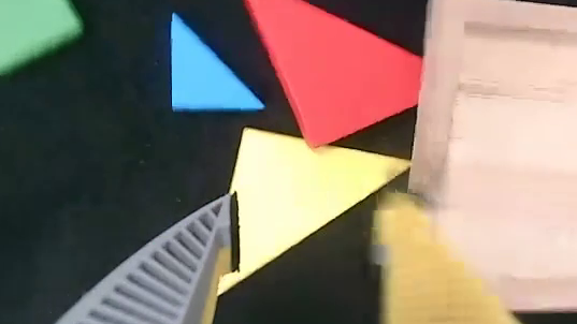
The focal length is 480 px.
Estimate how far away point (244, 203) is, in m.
0.197
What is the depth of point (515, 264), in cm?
19.8
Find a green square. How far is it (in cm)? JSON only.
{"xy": [10, 5], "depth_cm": 18.2}
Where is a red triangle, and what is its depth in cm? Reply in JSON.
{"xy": [329, 76], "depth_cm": 18.9}
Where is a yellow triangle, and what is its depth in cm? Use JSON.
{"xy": [292, 195], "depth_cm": 19.7}
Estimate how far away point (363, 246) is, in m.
0.202
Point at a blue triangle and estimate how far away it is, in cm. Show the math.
Position in the image: (199, 72)
Opposite edges: (172, 104), (219, 59)
Apparent size = √((219 - 172)² + (104 - 59)²) = 65 px
Physical size ≈ 2.5 cm
Distance = focal length · physical size / apparent size = 480 · 2.5 / 65 = 18.5 cm
